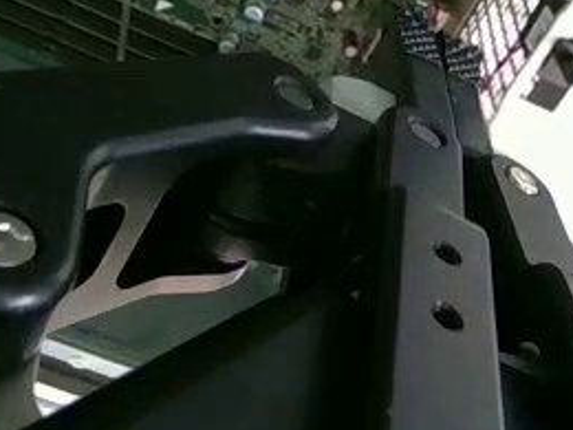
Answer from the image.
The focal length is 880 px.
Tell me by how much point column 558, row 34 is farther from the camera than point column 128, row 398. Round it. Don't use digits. Thirteen centimetres
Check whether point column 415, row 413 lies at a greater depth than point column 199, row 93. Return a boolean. False
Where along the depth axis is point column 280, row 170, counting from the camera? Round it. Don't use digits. Eleven centimetres
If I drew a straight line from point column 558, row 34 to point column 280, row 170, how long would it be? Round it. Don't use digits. Twelve centimetres
